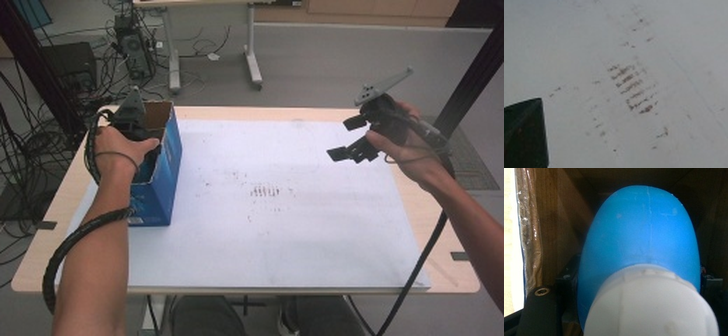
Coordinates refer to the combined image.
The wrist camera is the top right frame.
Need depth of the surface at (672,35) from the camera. 38.2 cm
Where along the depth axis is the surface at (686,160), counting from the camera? 30.7 cm
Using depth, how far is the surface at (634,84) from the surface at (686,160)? 10.4 cm
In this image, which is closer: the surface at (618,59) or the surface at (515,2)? The surface at (618,59)
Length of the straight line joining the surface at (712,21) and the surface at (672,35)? 5.7 cm
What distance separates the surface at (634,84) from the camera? 35.4 cm
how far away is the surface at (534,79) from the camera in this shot 37.0 cm
